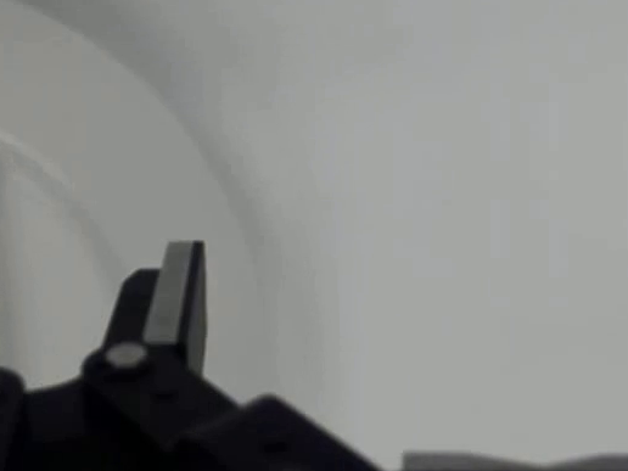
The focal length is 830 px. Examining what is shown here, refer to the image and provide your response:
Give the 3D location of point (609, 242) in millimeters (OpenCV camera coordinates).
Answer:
(102, 2, 297)

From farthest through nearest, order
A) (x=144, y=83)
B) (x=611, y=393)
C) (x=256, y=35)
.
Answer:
(x=611, y=393) > (x=256, y=35) > (x=144, y=83)

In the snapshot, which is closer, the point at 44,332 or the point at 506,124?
the point at 44,332

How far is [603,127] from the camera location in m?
0.29

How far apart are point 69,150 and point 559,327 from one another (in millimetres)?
176

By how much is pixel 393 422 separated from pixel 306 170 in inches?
3.56

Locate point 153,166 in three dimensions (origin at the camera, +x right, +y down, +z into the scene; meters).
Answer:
(-0.050, -0.022, 0.254)

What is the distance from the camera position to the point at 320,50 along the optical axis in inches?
10.98

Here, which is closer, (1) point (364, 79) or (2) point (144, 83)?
(2) point (144, 83)

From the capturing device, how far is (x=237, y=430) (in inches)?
3.74

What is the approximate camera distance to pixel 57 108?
25.1 centimetres

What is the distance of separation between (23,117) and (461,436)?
18.0 cm

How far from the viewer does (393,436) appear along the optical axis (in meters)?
0.29

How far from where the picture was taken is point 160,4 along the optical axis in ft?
0.89

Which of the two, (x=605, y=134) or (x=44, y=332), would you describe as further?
(x=605, y=134)

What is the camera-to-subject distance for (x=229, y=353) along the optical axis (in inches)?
10.41

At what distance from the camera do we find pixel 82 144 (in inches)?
10.00

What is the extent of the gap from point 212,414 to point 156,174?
16.1cm

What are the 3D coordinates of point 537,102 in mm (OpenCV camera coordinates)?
(77, -46, 291)

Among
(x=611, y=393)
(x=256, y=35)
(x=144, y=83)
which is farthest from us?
(x=611, y=393)

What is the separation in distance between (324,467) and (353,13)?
0.21m

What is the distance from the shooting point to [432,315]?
290 mm

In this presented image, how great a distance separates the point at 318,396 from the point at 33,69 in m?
0.14
